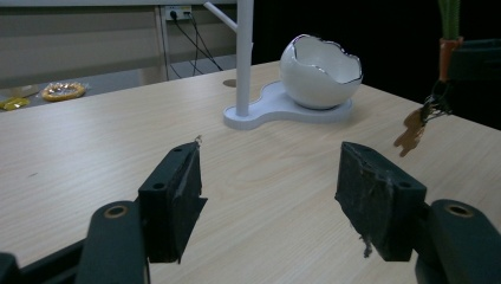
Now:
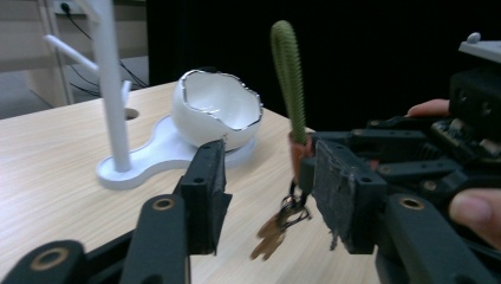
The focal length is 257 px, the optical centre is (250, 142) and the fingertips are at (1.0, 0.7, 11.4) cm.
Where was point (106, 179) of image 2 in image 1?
[232, 119]
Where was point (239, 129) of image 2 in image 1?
[344, 83]
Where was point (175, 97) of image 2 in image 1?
[284, 58]
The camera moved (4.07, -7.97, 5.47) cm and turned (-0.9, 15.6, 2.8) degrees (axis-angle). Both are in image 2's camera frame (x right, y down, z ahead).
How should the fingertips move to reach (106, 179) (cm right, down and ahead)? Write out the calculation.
Match in image 1: (232, 119)
Lens distortion: small
Corrected for the turn = (232, 119) rotated by (0.9, -15.6, -2.8) degrees = (157, 116)
Parallax in y = 116 − 179 = -63 px
Pixels from centre = 116 − 142 = -26 px
Depth = (focal length × move down − pixels from centre × move ahead) / parallax = (257 × (-7.97) − (-26) × 5.47) / (-63) = (-2048.29 − (-142.22)) / (-63) = -1906.07 / (-63) = 30.3 cm
Right of the camera = (x − centre x) × depth / focal length = (106 − 250) × 30.3 / 257 = -17.0 cm
Down from the camera = (y − centre y) × depth / focal length = (179 − 142) × 30.3 / 257 = 4.4 cm
From the fingertips = (right, down, depth) − fingertips = (-17.0, 4.4, 30.3) − (1.0, 0.7, 11.4) = (-18.0, 3.7, 18.9) cm
Between the fingers? no
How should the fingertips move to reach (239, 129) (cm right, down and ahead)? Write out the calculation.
Match in image 1: (344, 83)
Lens distortion: small
Corrected for the turn = (344, 83) rotated by (0.9, -15.6, -2.8) degrees = (268, 80)
Parallax in y = 80 − 129 = -49 px
Pixels from centre = 80 − 142 = -62 px
Depth = (focal length × move down − pixels from centre × move ahead) / parallax = (257 × (-7.97) − (-62) × 5.47) / (-49) = (-2048.29 − (-339.14)) / (-49) = -1709.15 / (-49) = 34.9 cm
Right of the camera = (x − centre x) × depth / focal length = (239 − 250) × 34.9 / 257 = -1.5 cm
Down from the camera = (y − centre y) × depth / focal length = (129 − 142) × 34.9 / 257 = -1.8 cm
From the fingertips = (right, down, depth) − fingertips = (-1.5, -1.8, 34.9) − (1.0, 0.7, 11.4) = (-2.5, -2.5, 23.5) cm
Between the fingers? no
